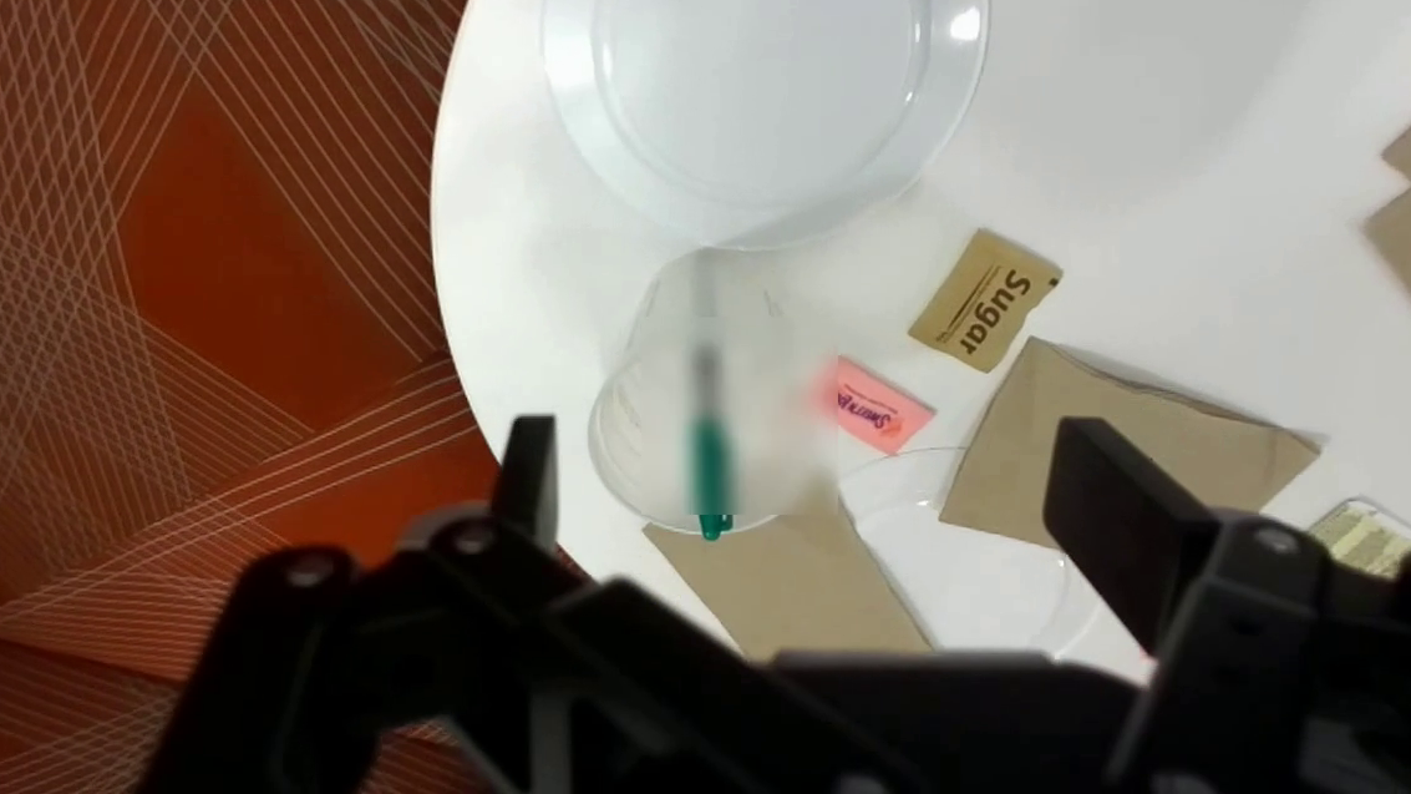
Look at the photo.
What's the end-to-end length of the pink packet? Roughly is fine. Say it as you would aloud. Five centimetres.
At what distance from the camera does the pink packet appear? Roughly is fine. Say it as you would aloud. Forty-eight centimetres.
